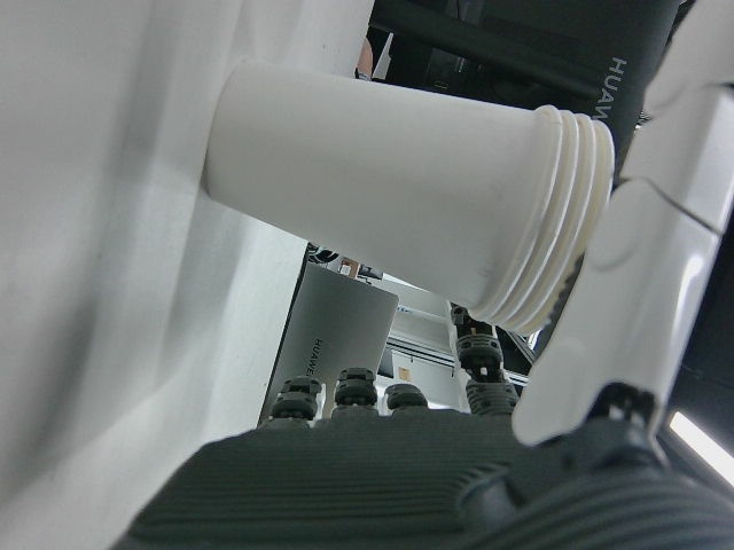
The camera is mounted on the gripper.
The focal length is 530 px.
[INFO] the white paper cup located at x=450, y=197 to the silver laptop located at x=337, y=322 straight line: 729 mm
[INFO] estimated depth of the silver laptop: 879 mm
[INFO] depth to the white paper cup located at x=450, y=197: 161 mm
